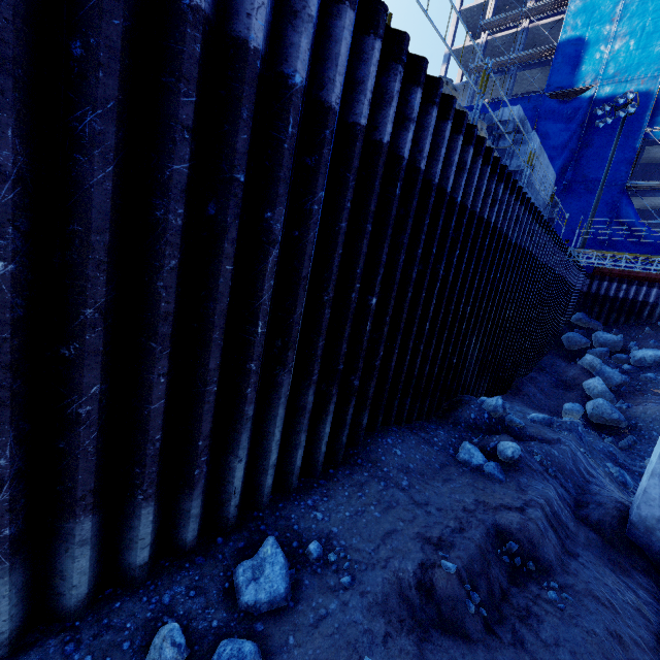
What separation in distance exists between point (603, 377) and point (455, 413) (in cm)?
1393

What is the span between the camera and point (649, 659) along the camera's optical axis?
4.18m

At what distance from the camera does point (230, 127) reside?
110 inches

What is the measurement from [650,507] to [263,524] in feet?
22.3

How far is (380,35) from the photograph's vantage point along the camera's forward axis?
3662mm

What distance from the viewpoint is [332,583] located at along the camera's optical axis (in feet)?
12.0

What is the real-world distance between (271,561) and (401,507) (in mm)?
2026

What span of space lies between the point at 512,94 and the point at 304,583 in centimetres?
4902

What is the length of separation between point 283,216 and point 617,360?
75.4 ft

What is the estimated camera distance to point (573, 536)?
562 centimetres

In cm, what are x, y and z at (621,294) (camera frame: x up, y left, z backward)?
(240, -1968, -2230)

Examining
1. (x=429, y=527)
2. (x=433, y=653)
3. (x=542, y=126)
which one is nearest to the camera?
(x=433, y=653)

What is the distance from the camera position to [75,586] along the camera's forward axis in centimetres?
283

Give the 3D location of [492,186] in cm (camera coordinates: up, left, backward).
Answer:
(307, -346, -704)

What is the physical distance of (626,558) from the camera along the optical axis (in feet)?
19.0

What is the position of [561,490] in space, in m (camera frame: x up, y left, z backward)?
(-3.20, -4.63, -6.59)

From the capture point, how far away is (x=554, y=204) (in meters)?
13.6

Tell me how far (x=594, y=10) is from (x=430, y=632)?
1732 inches

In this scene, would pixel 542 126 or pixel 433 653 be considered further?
pixel 542 126

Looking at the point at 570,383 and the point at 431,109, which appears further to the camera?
the point at 570,383

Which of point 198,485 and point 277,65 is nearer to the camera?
point 277,65

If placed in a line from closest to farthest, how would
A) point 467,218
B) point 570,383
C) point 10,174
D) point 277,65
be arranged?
point 10,174
point 277,65
point 467,218
point 570,383

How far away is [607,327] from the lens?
22.4m
